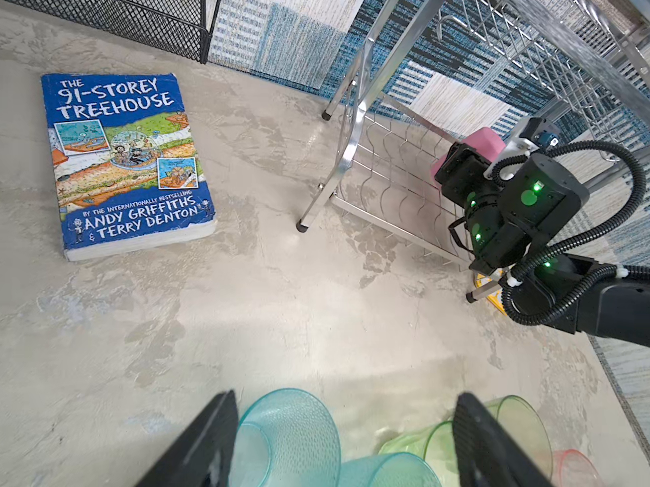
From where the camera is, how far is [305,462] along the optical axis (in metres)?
0.280

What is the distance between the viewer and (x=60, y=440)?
272 mm

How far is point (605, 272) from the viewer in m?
0.316

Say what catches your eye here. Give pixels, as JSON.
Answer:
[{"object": "opaque pink cup", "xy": [481, 141]}]

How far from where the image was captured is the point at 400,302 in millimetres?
478

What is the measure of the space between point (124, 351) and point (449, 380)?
38.8 centimetres

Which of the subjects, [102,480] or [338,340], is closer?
[102,480]

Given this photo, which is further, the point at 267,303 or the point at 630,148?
the point at 630,148

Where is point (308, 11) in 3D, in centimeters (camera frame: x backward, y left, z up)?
(-49.8, 2.5, 33.7)

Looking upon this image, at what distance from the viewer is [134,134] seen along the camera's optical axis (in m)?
0.370

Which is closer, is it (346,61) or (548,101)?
(346,61)

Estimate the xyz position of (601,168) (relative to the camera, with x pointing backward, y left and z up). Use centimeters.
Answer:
(-69.2, -61.3, 15.7)

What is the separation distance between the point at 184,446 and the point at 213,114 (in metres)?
0.463

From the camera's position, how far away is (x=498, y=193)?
1.349 ft

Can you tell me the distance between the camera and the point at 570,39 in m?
0.219

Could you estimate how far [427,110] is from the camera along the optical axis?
71.9 centimetres

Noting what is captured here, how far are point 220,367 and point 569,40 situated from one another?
0.390 meters

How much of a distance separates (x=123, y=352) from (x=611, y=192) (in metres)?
0.892
